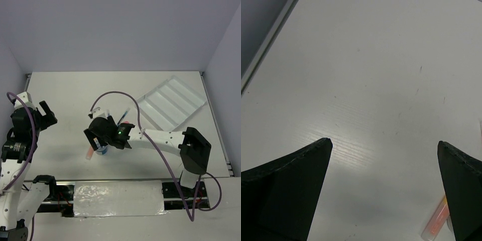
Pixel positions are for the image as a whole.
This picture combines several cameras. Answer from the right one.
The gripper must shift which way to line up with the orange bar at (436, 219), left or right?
right
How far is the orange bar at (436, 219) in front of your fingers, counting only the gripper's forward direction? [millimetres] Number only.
10
